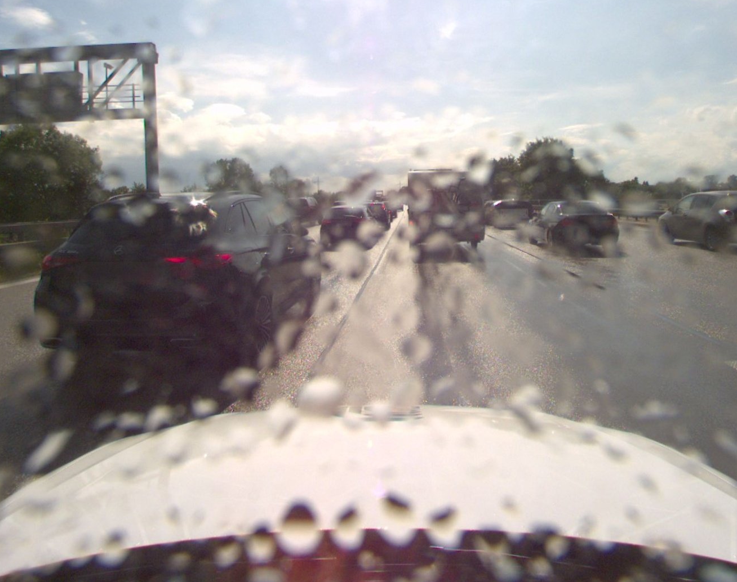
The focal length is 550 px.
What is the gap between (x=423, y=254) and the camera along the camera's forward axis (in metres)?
15.4

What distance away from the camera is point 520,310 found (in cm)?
755

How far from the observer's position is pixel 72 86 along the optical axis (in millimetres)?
21699

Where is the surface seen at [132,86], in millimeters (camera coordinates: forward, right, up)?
(20363, -9265, 7903)

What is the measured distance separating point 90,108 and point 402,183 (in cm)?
1461

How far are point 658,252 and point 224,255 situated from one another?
43.7 feet

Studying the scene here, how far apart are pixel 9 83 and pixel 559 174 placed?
5747cm

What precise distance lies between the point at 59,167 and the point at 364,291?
47287 mm

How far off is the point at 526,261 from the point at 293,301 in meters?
7.89

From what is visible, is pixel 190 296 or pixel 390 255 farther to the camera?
pixel 390 255

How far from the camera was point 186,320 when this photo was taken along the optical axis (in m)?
4.27

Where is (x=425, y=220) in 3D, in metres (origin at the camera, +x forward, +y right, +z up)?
(15.09, 1.59, 1.98)

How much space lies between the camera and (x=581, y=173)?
64.5 metres

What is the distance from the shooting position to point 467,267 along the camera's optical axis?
489 inches

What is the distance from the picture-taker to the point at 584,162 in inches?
2602

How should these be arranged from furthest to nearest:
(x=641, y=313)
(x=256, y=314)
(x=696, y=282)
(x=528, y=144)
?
(x=528, y=144)
(x=696, y=282)
(x=641, y=313)
(x=256, y=314)

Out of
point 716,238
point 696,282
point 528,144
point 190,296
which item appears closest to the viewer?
point 190,296

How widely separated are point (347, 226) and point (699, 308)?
37.9 ft

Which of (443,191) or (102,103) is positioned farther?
(102,103)

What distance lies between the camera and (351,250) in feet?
56.3

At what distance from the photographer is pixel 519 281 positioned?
33.2 ft

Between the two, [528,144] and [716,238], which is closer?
[716,238]

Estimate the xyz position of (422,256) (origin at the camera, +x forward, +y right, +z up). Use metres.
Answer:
(15.65, 1.53, 1.00)
